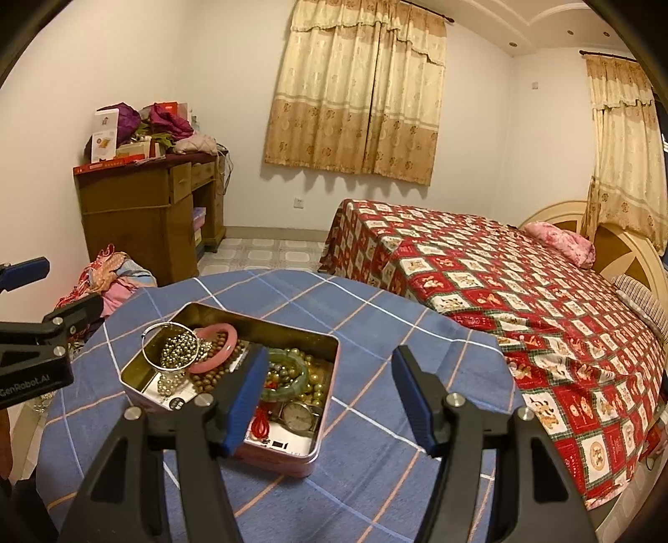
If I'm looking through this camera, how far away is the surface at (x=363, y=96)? It's about 5.6 ft away.
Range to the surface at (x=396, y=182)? It's 7.2 ft away.
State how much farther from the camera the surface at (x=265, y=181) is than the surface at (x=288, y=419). My estimate is 6.0 ft.
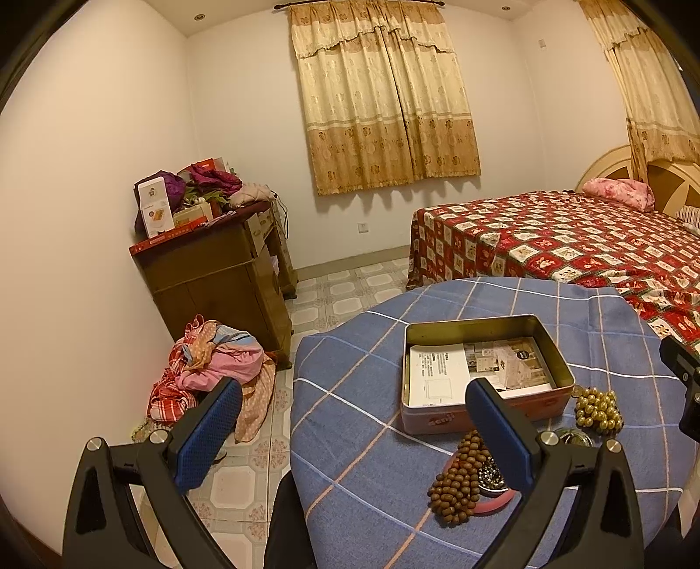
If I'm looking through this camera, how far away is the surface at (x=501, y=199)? It's about 4.6 ft away.
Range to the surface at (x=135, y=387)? It's 2.6 ft away.
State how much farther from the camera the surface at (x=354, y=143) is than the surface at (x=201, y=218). My estimate is 2.8 ft.
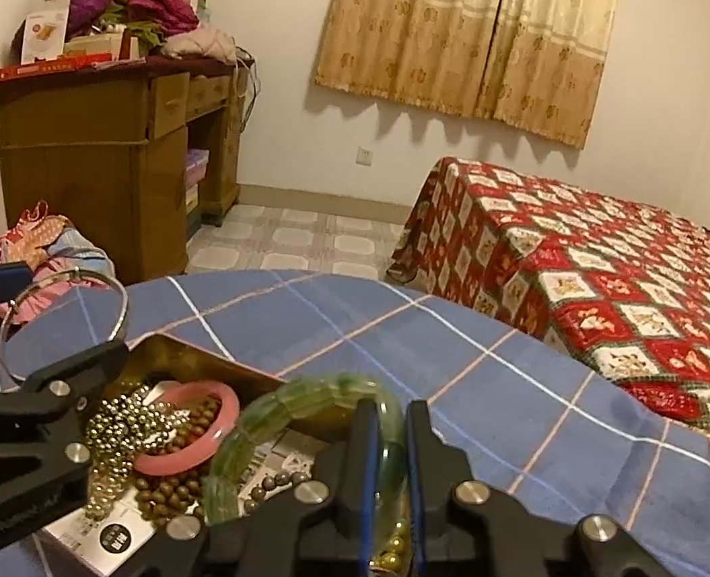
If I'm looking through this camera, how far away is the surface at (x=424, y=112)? It's about 6.6 ft away.
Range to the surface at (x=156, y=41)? It's 3.7 ft away.
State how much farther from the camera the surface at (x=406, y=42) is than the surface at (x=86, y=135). My estimate is 2.8 ft.
